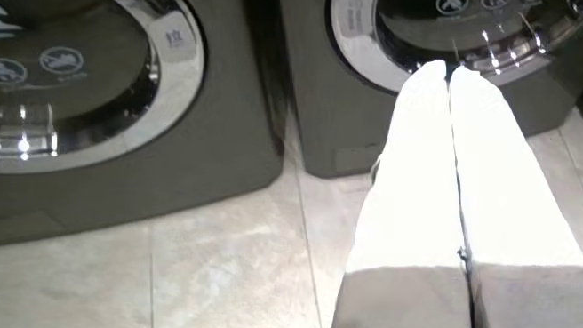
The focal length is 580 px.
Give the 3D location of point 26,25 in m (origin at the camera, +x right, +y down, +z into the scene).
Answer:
(-0.344, -0.186, 0.829)

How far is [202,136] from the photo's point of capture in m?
1.126

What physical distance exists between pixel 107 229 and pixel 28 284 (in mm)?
182

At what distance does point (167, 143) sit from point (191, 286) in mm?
351

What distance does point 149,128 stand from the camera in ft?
3.449

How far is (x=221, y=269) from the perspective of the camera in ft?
4.316

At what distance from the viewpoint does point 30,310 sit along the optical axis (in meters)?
1.323

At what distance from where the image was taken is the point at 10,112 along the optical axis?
0.975 metres

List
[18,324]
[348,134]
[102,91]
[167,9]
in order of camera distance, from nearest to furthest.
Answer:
1. [167,9]
2. [102,91]
3. [348,134]
4. [18,324]

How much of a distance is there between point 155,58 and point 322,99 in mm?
310

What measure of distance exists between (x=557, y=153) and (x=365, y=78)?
0.636 m

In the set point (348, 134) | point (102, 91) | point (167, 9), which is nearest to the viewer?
point (167, 9)

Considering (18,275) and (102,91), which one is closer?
(102,91)

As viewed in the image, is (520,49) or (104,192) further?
(104,192)

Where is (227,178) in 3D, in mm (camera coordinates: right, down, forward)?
(-129, 27, 1294)

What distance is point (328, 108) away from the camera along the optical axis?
1109 mm

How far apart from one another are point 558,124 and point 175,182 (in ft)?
2.978

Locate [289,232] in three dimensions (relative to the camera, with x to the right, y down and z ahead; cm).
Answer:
(0.0, 15.0, 133.9)

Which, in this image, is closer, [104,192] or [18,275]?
[104,192]

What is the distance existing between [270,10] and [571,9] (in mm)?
535

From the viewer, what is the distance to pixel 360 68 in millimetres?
990

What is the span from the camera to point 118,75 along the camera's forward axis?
94.9 centimetres

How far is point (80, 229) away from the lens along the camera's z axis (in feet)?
4.475
